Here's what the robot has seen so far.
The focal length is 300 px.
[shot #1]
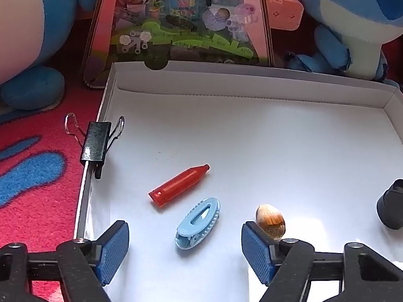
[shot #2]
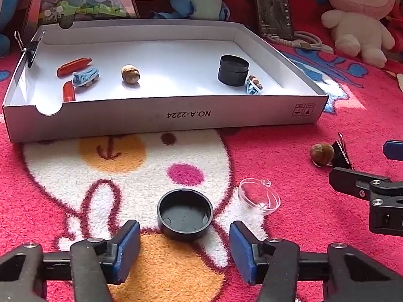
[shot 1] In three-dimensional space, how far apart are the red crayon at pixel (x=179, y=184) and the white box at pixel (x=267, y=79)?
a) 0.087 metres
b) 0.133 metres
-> b)
